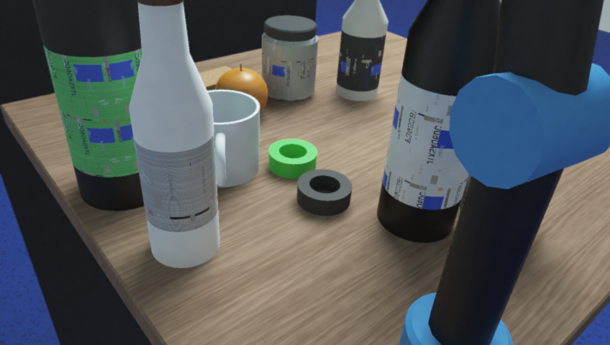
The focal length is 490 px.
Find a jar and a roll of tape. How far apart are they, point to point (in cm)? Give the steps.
Jar: pixel (289, 57), depth ~ 65.1 cm
Roll of tape: pixel (324, 200), depth ~ 47.2 cm
Difference in the image plane ~ 18.6 cm
Depth difference = 65.1 - 47.2 = 17.9 cm
Total distance = sqrt(difference in the image plane**2 + depth difference**2) = sqrt(18.6**2 + 17.9**2) = 25.8 cm
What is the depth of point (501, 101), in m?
0.22
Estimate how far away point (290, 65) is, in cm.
65.6
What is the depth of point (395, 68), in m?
0.83
